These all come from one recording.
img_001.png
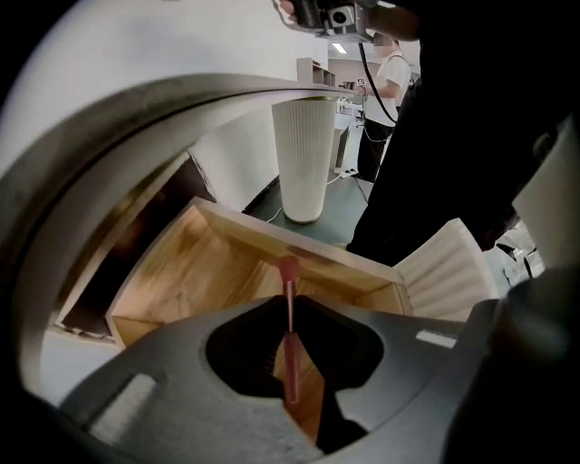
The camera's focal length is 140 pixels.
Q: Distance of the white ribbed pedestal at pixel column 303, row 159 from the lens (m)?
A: Close to 0.592 meters.
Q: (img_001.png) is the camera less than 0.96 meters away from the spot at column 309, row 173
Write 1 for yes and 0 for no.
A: 1
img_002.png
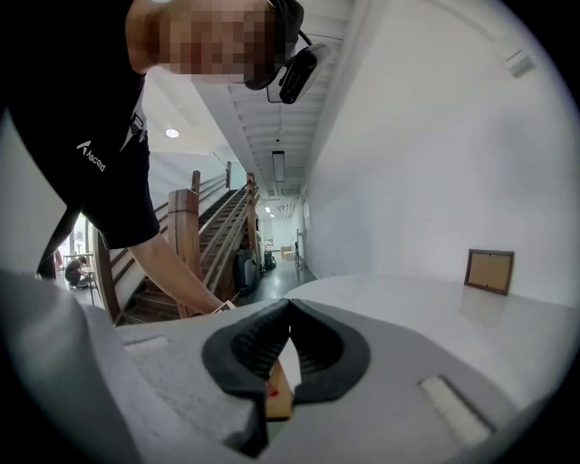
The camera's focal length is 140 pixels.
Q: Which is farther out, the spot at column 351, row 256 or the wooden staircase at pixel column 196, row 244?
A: I think the spot at column 351, row 256.
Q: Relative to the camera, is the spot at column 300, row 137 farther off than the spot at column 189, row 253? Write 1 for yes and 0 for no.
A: 1
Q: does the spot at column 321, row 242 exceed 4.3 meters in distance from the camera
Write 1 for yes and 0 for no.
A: 0
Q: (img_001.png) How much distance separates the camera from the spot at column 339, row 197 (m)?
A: 1.062 meters, roughly.
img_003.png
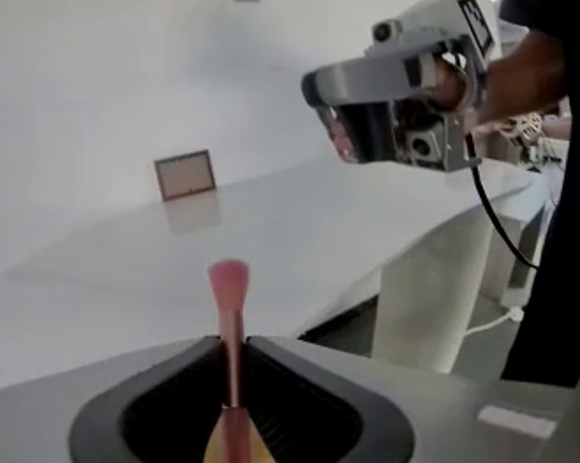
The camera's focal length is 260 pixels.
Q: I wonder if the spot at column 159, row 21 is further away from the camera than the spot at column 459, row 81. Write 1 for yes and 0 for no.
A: 1
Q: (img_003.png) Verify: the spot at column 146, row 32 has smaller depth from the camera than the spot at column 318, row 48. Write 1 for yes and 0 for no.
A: 1
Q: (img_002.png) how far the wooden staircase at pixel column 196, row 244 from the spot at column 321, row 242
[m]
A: roughly 1.813 meters
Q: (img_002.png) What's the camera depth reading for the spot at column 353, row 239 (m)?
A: Estimated at 1.152 meters.
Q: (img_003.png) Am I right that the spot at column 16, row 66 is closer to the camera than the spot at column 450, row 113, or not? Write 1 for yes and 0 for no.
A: 0
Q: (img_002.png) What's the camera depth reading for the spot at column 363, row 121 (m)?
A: About 0.744 meters from the camera.
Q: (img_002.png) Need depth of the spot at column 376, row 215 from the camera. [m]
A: That's 0.801 meters.
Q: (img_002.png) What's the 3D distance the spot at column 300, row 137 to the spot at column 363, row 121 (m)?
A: About 1.694 meters apart.
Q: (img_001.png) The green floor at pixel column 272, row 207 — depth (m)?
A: Looks like 1.021 meters.
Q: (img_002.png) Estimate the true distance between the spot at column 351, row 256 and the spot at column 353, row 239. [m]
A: Somewhere around 0.165 meters.
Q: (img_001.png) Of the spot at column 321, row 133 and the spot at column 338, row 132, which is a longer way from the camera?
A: It would be the spot at column 338, row 132.
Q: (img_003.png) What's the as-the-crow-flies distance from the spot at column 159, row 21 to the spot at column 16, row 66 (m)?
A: Best guess: 0.398 meters.
